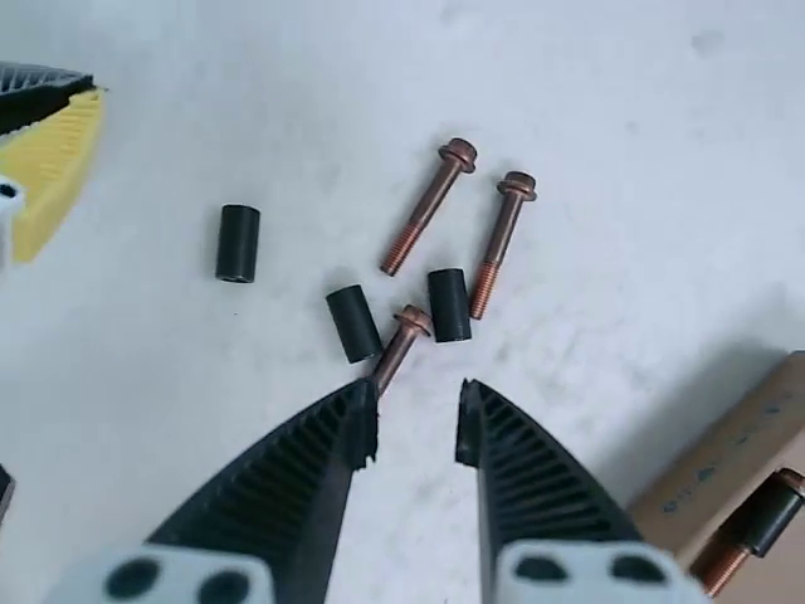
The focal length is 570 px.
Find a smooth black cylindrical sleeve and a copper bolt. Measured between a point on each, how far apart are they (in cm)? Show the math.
Smooth black cylindrical sleeve: at (445, 283), depth ≈ 26.1 cm
Copper bolt: at (459, 154), depth ≈ 26.4 cm
Difference in the image plane ≈ 6.1 cm
Depth difference = 26.4 − 26.1 = 0.3 cm
Distance = √(difference in the image plane² + depth difference²) = √(6.1² + 0.3²) = 6.1 cm
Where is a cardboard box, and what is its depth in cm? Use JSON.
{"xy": [681, 510], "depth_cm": 24.5}
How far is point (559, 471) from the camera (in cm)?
9.8
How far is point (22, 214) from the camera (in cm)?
17.3
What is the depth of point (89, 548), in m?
0.250
